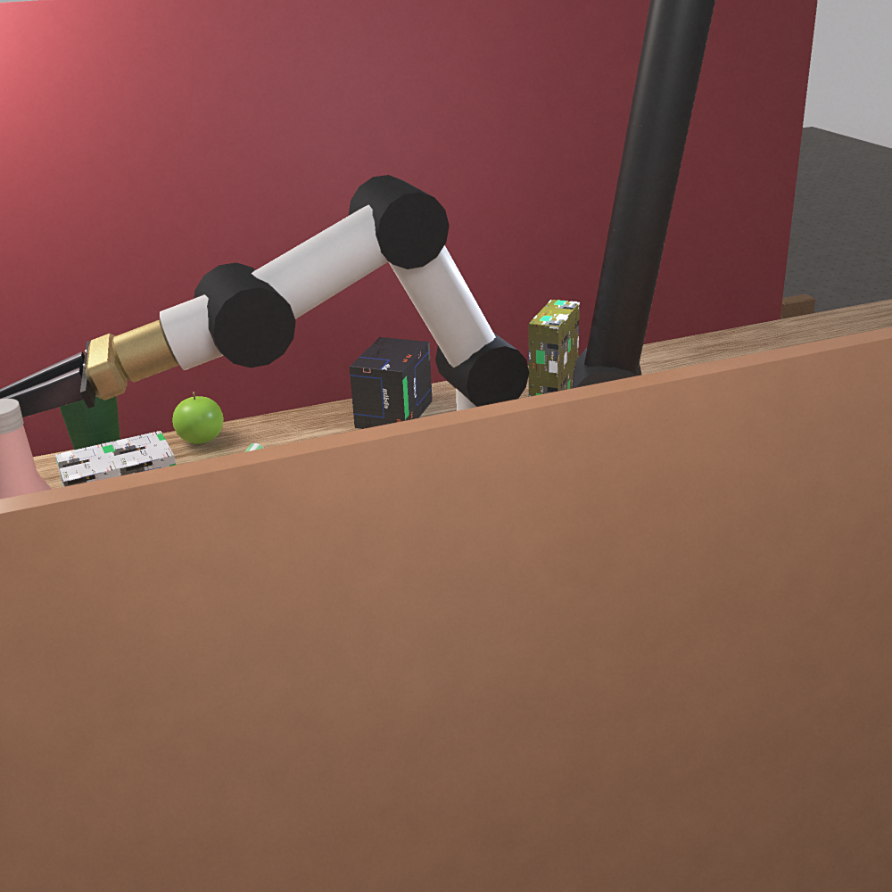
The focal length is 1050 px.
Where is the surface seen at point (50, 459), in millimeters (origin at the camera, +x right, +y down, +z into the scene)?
(-521, 18, 1389)

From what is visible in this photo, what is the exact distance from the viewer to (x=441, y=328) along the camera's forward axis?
1111mm

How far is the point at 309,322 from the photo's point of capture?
1.839 m

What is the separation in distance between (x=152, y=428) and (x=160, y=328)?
35.52 inches

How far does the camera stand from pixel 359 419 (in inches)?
56.25

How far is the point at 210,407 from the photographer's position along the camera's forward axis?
1.389 meters

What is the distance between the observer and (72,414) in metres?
1.291

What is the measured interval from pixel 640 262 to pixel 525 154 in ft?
2.983

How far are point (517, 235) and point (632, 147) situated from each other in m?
0.953

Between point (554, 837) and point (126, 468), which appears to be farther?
point (126, 468)

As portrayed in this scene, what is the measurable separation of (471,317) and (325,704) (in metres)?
0.452

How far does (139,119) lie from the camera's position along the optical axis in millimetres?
1603

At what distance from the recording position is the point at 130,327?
68.31 inches

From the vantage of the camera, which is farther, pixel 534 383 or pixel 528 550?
pixel 534 383

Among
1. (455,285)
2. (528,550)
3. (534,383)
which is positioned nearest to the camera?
(528,550)

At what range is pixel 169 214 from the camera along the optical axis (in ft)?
5.507

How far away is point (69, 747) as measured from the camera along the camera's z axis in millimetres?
778

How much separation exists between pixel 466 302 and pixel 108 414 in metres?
0.497

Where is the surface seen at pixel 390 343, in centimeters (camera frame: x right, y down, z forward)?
(-7.7, -14.1, 145.7)

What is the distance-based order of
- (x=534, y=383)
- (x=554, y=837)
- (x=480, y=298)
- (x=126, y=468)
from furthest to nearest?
(x=480, y=298)
(x=534, y=383)
(x=126, y=468)
(x=554, y=837)

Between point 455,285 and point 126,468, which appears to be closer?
point 455,285

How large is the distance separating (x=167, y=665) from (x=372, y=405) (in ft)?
2.227

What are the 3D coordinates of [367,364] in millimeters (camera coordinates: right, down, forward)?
(-103, -108, 1397)
